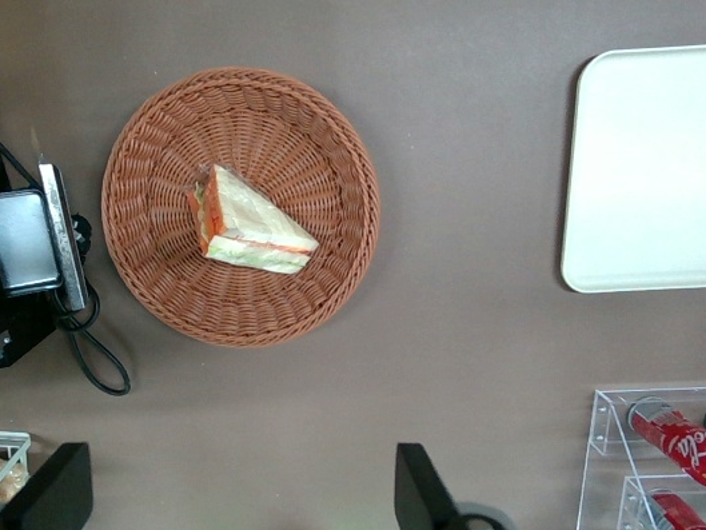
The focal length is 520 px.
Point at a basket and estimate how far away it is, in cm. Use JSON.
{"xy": [164, 279], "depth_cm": 59.3}
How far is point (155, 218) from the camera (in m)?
0.587
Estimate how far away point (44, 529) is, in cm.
11.9
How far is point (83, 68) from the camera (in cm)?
55.7
